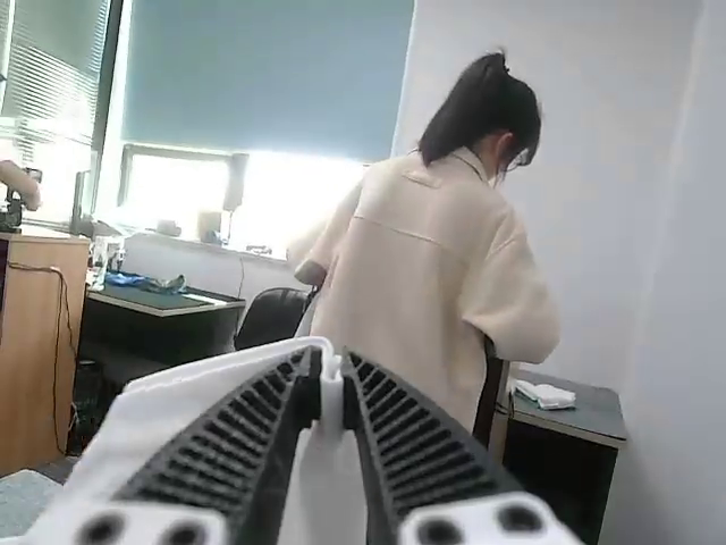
Seen from the camera, of point (267, 201) and point (647, 276) the further one is point (267, 201).
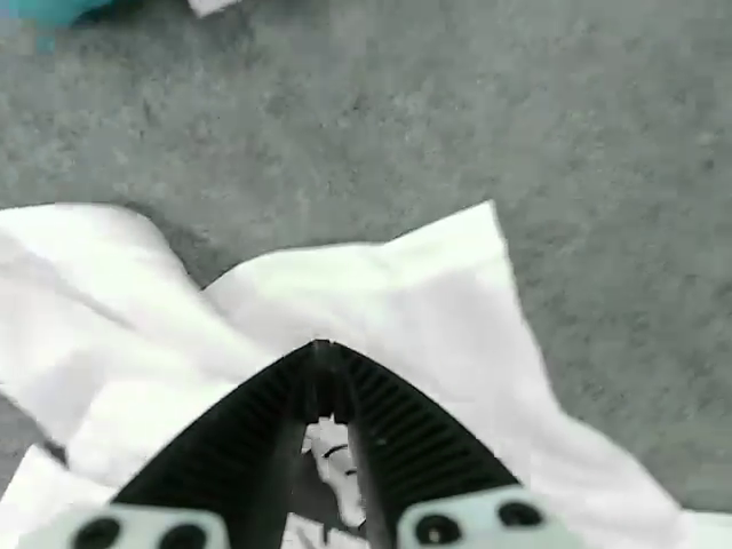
Seen from the camera, of point (399, 437) and point (326, 92) the further one is point (326, 92).
